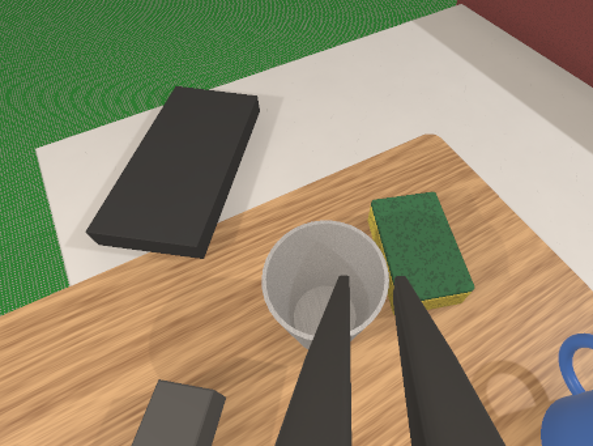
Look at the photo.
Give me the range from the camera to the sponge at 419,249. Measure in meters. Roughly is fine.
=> Looks like 0.33 m.
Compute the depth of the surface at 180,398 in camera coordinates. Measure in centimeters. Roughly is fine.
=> About 28 cm.
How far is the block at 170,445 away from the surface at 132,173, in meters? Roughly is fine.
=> roughly 0.26 m
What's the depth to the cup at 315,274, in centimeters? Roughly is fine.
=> The cup at 315,274 sits about 34 cm away.
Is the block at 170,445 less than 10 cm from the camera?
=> no
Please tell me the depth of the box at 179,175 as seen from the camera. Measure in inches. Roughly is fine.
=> 16 in from the camera.
